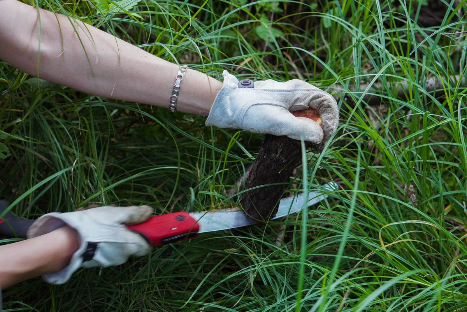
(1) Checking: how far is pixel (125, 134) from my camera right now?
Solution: About 1.011 m.
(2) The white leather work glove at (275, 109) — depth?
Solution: Maybe 0.763 m.
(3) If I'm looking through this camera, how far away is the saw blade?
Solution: About 0.842 m from the camera.
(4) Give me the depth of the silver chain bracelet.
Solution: It's 0.797 m away.
